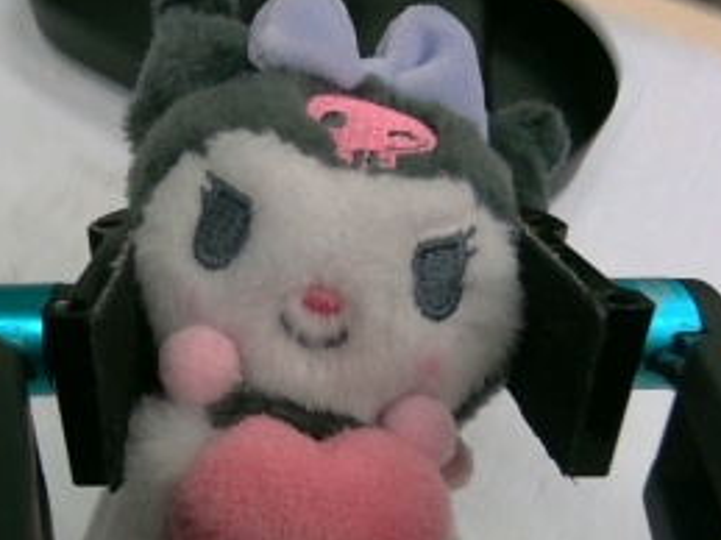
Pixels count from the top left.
the point at <591, 488> observed depth (centimetres): 19.9
the point at <480, 279> observed depth (centimetres): 9.3
the point at <101, 288> observed depth (centimetres): 7.8
the point at <59, 513> observed depth (centimetres): 16.8
